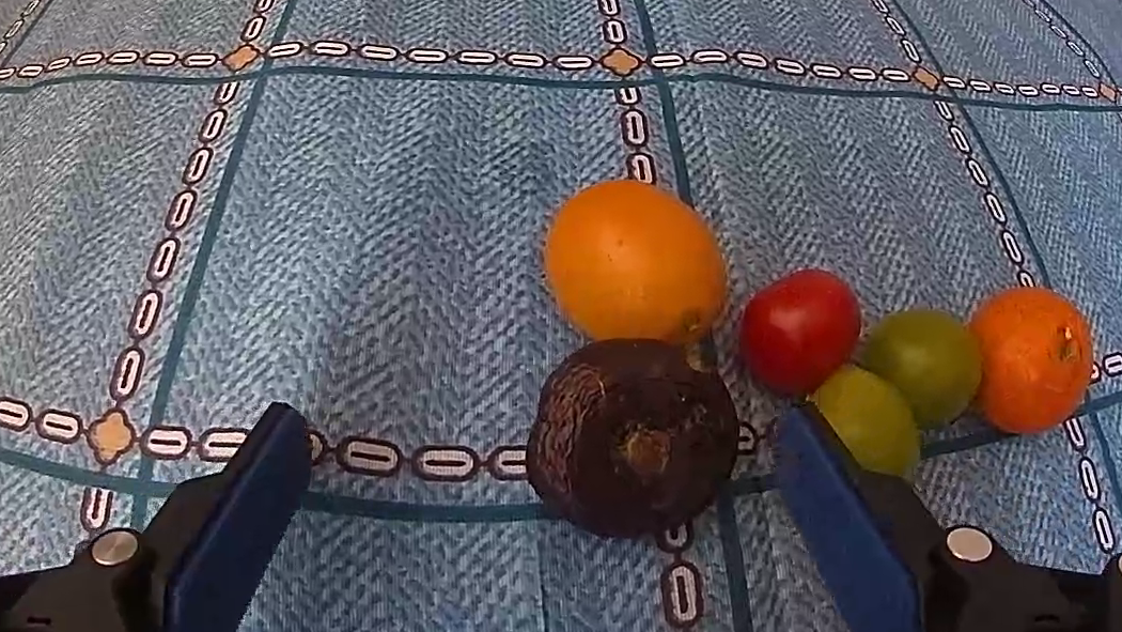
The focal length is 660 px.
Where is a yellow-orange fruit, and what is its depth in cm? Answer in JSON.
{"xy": [636, 263], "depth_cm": 12.9}
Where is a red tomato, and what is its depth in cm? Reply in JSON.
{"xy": [798, 333], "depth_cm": 13.0}
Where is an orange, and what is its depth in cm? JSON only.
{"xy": [1033, 359], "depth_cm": 12.1}
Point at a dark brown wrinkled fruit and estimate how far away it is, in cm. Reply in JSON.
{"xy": [636, 450], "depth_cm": 11.2}
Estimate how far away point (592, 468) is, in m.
0.110
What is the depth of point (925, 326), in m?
0.129
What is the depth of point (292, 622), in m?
0.104
